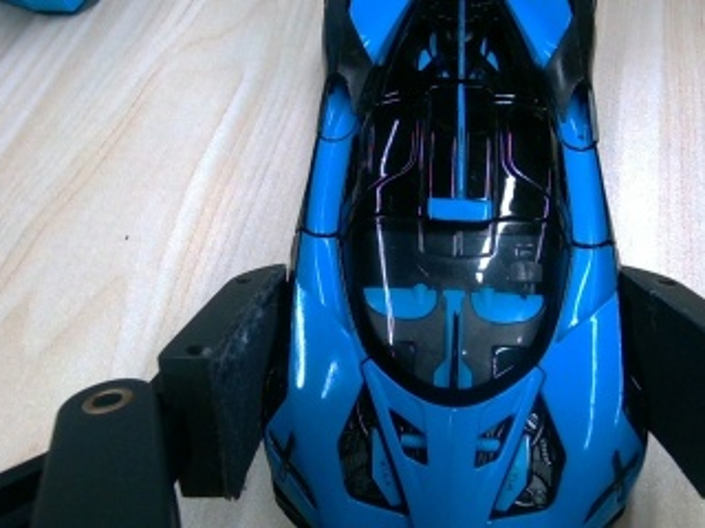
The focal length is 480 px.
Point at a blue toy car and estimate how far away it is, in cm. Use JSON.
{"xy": [454, 421], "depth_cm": 7.2}
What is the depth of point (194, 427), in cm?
6.4
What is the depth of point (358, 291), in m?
0.080
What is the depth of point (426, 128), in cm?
8.6
